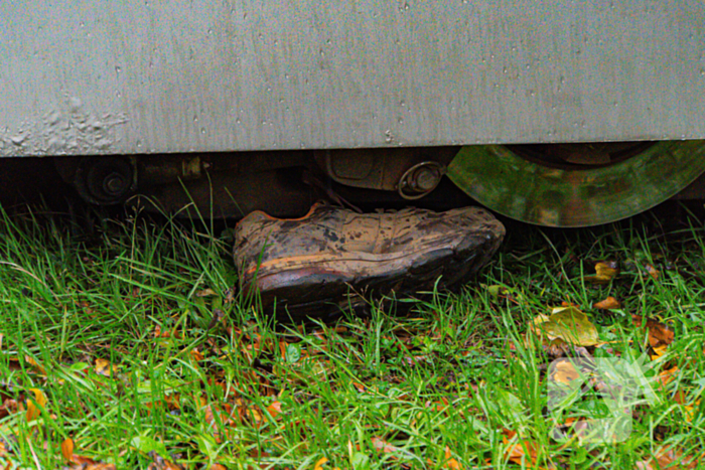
(1) The muddy shoe at pixel (360,254) — depth? In millimetres, please. Answer in JSON.
Solution: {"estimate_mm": 794}
(2) Compute the depth of the fallen leaf at pixel (566,327) in camera coordinates. In millimetres, please. Answer in JSON.
Solution: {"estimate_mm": 776}
(3) Find the real distance, not the image one, between the muddy shoe at pixel (360,254) and the fallen leaf at pixel (566,327). In millimetres, please. Answer in JSON.
Solution: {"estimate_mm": 228}
